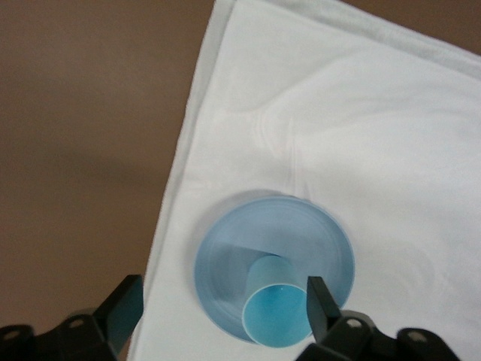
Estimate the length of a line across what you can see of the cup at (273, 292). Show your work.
Actual size ≈ 10.1 cm
Opposite edges: (269, 255), (279, 347)
Size in pixels = sqrt((279 - 269)^2 + (347 - 255)^2) = 93 px
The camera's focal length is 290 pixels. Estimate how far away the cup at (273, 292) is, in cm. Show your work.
Depth = focal length * actual size / size in pixels = 290 * 10.1 / 93 = 31.5 cm
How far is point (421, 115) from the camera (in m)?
0.34
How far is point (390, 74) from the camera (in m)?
0.33
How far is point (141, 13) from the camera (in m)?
0.32
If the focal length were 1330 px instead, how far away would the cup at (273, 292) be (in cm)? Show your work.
Depth = focal length * actual size / size in pixels = 1330 * 10.1 / 93 = 144.4 cm
